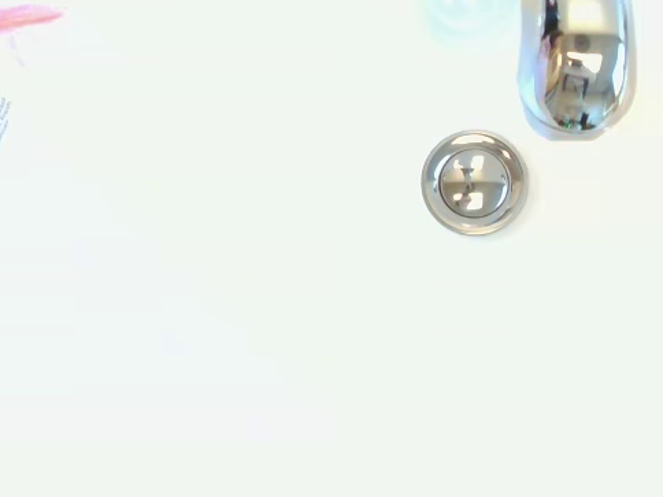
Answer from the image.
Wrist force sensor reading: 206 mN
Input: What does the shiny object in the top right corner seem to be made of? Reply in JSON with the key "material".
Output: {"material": "metal"}
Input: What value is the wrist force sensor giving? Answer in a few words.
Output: 206 mN
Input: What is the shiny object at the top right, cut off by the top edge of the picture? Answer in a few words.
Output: Probably a chrome faucet spout
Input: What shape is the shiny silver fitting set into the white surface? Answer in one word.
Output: Round
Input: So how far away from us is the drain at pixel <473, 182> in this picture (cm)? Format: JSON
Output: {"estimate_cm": 46.0}
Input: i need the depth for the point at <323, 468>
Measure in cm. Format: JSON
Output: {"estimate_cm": 46.5}
